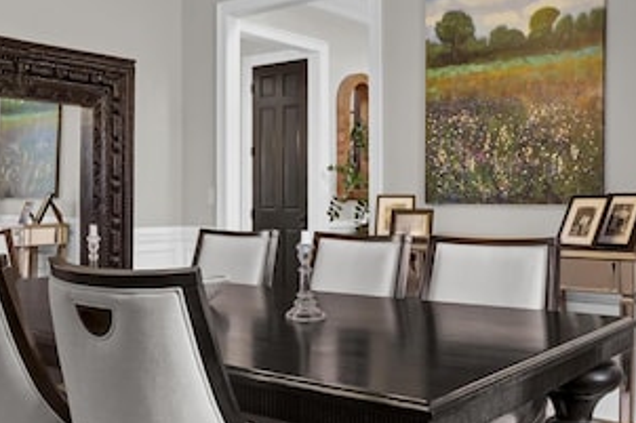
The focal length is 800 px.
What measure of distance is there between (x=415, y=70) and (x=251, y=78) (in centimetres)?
328

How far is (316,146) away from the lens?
695cm

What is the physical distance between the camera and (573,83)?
3.86 meters

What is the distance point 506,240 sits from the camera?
2702 millimetres

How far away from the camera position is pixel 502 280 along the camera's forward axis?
266cm

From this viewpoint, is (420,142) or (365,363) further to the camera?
(420,142)

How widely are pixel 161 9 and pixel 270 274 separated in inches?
117

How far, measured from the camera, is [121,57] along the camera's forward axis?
5161 mm

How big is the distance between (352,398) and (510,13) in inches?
124

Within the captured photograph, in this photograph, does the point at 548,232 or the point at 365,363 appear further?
the point at 548,232

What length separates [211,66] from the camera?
541cm

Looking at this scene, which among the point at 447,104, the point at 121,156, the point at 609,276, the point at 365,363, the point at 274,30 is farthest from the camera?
the point at 274,30

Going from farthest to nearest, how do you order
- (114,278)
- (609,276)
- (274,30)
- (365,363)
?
(274,30)
(609,276)
(365,363)
(114,278)

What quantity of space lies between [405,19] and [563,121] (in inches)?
43.2

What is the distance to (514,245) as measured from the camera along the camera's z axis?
2.67 meters

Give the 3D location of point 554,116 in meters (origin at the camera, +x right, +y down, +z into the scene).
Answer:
(1.15, -0.46, 3.91)

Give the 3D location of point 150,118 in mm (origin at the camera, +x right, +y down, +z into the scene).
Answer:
(-1148, -634, 5410)

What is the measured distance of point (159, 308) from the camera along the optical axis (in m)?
1.26

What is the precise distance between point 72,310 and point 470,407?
0.71 metres

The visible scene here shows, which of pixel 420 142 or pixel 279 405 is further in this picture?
pixel 420 142

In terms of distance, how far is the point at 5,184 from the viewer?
451cm

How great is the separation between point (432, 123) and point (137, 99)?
2.12m

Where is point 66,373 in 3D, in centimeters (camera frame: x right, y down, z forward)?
(-46, 29, 143)
